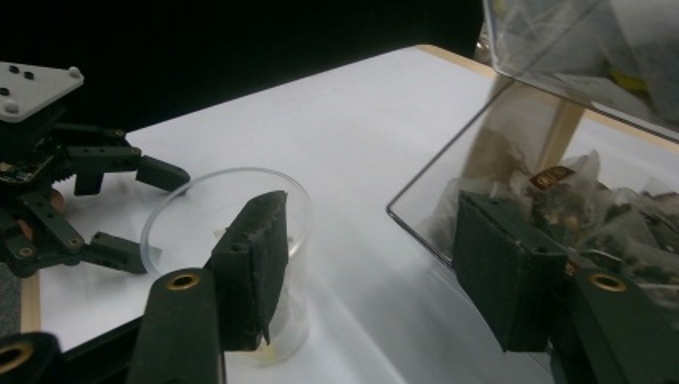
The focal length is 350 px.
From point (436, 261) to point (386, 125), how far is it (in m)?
0.180

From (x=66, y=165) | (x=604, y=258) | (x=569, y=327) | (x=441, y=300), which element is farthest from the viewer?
(x=66, y=165)

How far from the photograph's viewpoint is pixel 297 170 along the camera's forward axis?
31.6cm

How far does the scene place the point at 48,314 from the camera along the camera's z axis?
0.220 meters

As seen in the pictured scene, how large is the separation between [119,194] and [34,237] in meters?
0.091

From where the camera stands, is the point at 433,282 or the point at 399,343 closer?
the point at 399,343

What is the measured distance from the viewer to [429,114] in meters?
0.383

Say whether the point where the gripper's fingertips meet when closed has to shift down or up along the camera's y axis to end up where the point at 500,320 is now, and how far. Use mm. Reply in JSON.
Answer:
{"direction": "down", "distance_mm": 20}

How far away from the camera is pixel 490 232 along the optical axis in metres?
0.081

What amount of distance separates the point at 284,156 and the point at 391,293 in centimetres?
17.3

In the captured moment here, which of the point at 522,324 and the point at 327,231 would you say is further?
the point at 327,231

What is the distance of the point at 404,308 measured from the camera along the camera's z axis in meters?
0.214

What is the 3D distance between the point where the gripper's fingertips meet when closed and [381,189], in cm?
18.4

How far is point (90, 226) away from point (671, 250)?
1.201ft

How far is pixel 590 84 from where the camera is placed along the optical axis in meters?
0.121

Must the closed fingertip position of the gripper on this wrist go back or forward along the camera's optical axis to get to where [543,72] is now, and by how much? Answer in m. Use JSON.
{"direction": "forward", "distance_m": 0.022}

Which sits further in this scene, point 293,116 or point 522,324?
point 293,116

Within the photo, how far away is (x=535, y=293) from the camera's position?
0.231 feet

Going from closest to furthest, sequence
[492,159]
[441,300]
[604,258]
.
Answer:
[604,258] < [492,159] < [441,300]

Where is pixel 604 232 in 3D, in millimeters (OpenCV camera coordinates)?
(133, 20, 171)

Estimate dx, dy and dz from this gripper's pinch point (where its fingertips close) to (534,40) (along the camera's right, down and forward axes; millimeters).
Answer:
(63, -64, 15)

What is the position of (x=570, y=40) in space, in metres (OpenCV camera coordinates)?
(0.077, -0.051, 0.115)

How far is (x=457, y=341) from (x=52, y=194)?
28.0cm

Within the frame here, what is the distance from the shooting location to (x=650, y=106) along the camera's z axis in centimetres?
10.9

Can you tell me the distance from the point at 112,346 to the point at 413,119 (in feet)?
1.163

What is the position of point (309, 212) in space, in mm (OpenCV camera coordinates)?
(-12, 8, 143)

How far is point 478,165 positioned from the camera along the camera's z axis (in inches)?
7.34
